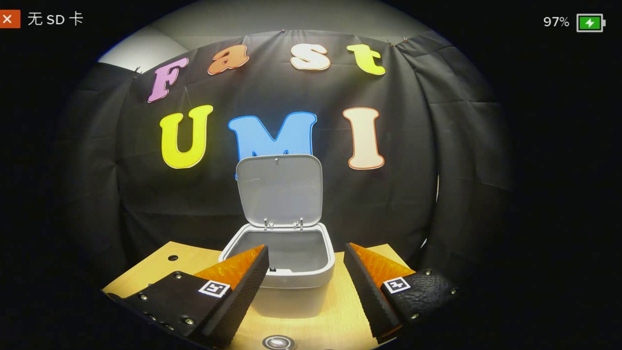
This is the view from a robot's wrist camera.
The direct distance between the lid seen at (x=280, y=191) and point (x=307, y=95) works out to 481 millimeters.
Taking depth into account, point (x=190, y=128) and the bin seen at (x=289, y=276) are 714 millimeters apart.
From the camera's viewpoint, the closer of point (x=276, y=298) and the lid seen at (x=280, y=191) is point (x=276, y=298).
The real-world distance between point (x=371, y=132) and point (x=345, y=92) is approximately 233 millimeters.
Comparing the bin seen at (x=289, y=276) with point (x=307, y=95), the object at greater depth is point (x=307, y=95).
